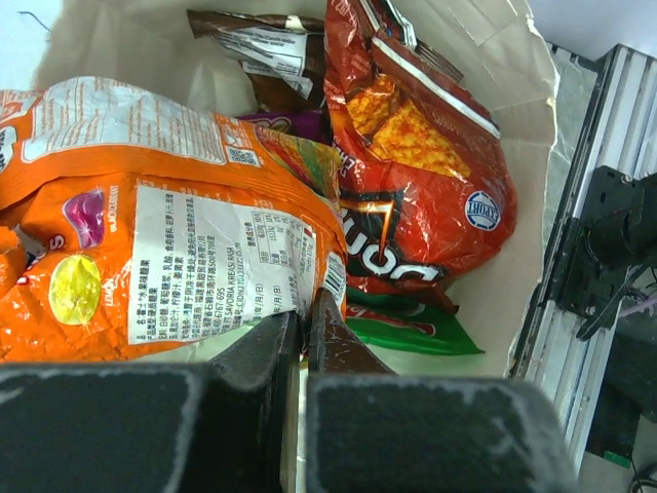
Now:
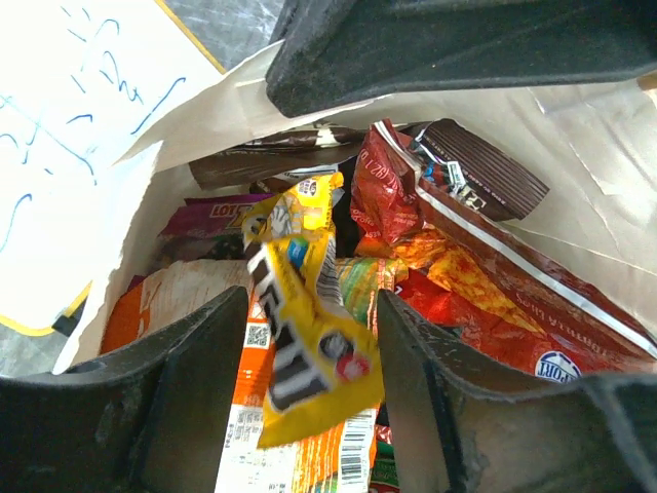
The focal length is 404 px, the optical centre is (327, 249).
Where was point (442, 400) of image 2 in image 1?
on the gripper
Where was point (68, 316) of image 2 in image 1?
hidden
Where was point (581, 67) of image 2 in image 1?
out of view
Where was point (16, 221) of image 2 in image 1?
hidden
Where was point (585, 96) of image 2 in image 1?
out of view
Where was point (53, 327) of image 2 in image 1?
hidden
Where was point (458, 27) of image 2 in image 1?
out of view
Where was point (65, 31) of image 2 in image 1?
out of view
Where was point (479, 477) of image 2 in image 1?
on the gripper
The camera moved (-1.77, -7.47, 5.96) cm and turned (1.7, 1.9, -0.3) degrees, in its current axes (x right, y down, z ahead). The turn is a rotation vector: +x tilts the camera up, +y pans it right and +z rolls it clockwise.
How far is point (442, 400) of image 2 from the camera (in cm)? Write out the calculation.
Match in image 1: it moves with the camera, so can't triangulate
Estimated depth ≈ 6.7 cm
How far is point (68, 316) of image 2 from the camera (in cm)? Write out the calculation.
Match in image 1: hidden, so can't triangulate
Estimated depth ≈ 33.8 cm
